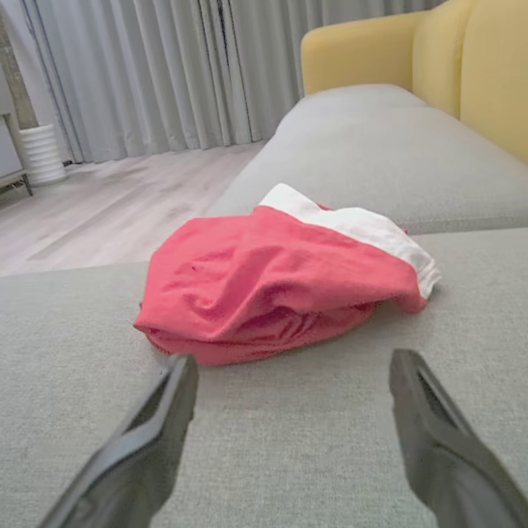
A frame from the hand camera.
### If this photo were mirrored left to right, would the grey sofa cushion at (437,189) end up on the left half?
yes

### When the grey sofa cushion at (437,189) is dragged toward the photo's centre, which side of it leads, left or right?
left

